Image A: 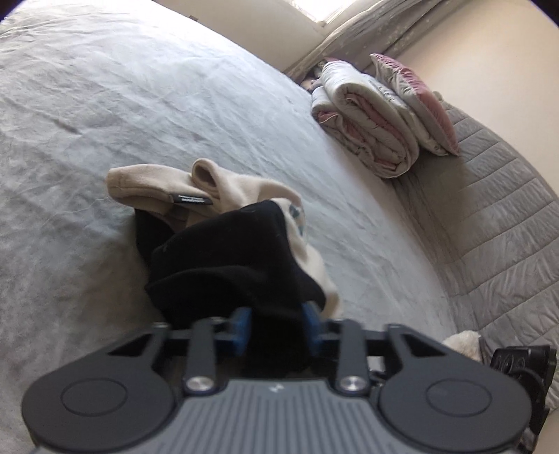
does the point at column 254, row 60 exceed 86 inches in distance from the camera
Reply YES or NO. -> NO
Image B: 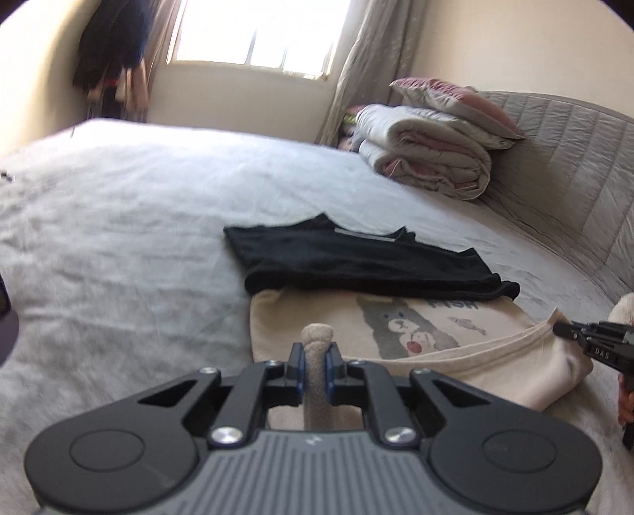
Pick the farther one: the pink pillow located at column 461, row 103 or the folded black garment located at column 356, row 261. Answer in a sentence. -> Of the pair the pink pillow located at column 461, row 103 and the folded black garment located at column 356, row 261, the one farther out is the pink pillow.
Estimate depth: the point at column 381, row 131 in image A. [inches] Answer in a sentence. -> Relative to the camera, the point at column 381, row 131 in image A sits at a depth of 36.8 inches.
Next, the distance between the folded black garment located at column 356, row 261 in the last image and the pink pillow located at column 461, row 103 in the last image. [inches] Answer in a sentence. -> Between the folded black garment located at column 356, row 261 in the last image and the pink pillow located at column 461, row 103 in the last image, the distance is 37.9 inches.
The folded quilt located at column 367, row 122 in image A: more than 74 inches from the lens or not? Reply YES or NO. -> NO
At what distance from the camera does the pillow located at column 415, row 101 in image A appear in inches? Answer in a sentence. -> The distance from the camera to the pillow located at column 415, row 101 in image A is 32.5 inches.
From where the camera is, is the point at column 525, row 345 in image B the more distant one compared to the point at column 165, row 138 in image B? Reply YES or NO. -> NO
